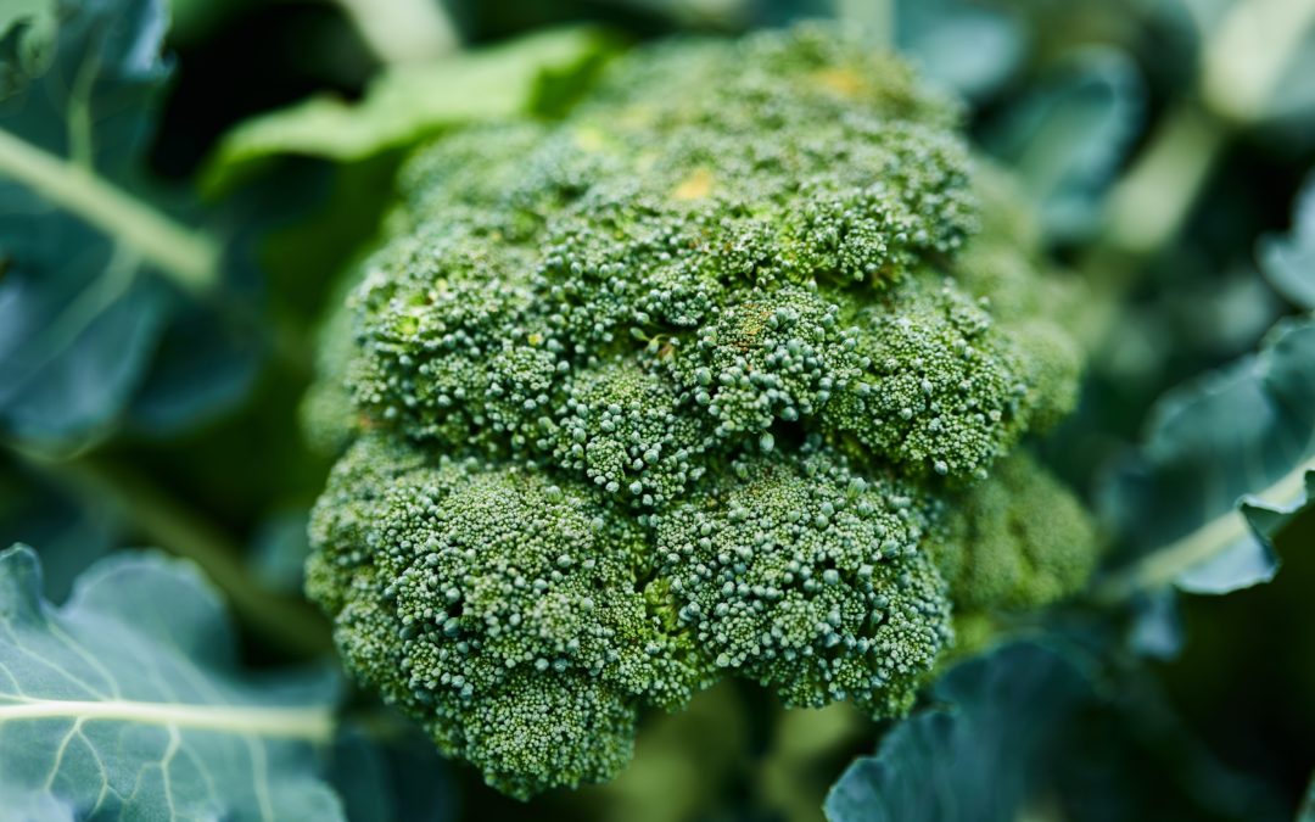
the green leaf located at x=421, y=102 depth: 12.1in
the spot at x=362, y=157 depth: 11.8in
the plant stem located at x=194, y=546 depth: 13.6in
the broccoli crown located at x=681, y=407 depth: 10.0in
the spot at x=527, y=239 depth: 10.7in
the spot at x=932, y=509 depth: 10.3in
